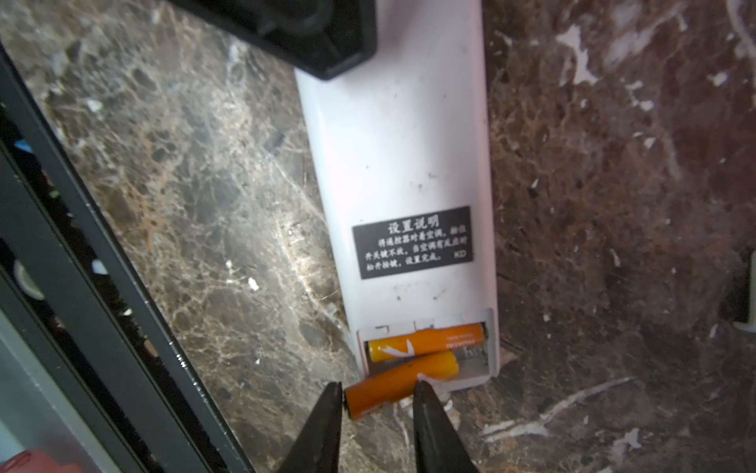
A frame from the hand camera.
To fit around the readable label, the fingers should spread 17 millimeters.
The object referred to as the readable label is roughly 37 millimeters long.
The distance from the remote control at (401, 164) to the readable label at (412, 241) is 23 millimeters.
